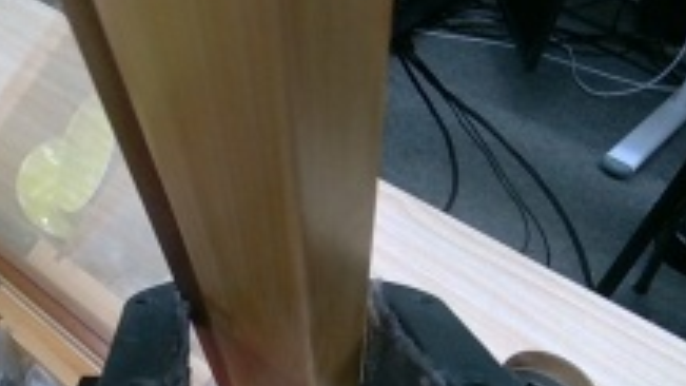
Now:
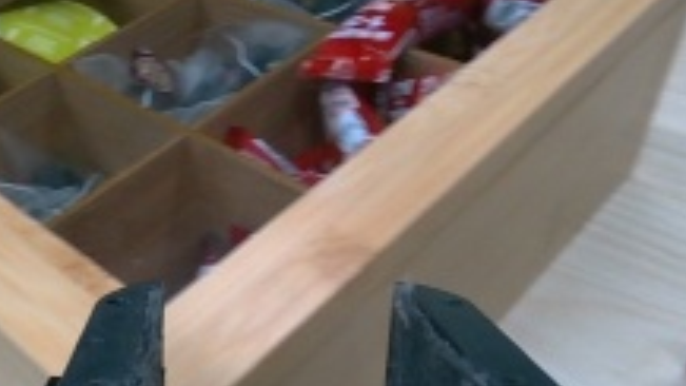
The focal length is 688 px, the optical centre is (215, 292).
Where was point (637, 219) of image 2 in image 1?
out of view
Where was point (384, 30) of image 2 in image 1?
out of view
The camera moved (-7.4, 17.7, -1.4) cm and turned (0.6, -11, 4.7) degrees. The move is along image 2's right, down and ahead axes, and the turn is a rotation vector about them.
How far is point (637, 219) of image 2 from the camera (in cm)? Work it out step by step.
Same point in image 1: out of view, so can't triangulate
Depth by eye ~ 25.0 cm
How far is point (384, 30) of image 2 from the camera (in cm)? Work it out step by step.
Same point in image 1: out of view, so can't triangulate
Depth by eye ~ 21.2 cm
